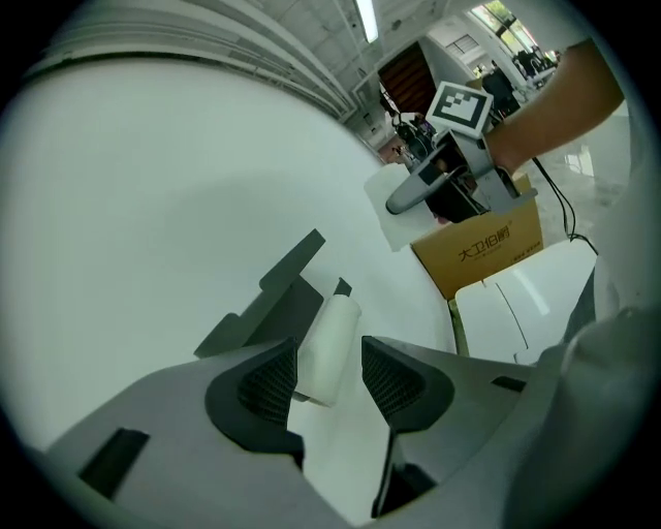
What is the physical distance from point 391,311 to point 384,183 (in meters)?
0.34

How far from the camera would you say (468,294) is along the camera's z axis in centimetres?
55.6

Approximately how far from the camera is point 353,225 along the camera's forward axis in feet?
1.61

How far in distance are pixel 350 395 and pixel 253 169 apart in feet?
1.58

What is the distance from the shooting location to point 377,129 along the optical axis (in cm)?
470.4

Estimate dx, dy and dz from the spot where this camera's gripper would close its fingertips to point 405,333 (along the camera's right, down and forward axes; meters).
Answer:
(0.209, 0.154, 0.297)

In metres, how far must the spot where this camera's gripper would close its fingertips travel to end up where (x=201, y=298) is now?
0.16

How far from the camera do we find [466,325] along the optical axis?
1.607 feet

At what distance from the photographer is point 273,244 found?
250 mm

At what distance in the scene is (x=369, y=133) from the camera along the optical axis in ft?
15.71

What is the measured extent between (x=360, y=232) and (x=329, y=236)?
16.9 cm

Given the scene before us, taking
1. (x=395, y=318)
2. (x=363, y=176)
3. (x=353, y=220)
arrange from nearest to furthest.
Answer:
(x=395, y=318) < (x=353, y=220) < (x=363, y=176)

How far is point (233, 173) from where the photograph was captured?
10.10 inches

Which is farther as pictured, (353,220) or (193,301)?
(353,220)

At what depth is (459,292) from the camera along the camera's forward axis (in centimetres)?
59.0

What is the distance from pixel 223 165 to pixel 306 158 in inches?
13.68

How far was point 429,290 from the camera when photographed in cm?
80.1

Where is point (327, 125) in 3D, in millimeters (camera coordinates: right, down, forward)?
(-33, -1480, 1363)

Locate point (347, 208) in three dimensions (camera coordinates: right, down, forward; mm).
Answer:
(58, -189, 524)

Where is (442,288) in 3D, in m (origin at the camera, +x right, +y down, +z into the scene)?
(0.805, 0.191, 0.977)

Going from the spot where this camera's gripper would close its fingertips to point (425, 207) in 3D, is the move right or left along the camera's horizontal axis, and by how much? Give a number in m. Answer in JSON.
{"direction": "right", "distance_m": 0.123}

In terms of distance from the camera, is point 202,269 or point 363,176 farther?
point 363,176

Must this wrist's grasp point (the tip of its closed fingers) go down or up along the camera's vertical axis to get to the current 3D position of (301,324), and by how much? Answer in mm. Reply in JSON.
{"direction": "down", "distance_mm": 36}

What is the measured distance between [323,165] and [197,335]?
0.68 metres

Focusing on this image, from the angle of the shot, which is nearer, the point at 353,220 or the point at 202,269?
the point at 202,269

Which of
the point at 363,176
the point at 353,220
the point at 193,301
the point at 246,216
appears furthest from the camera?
the point at 363,176
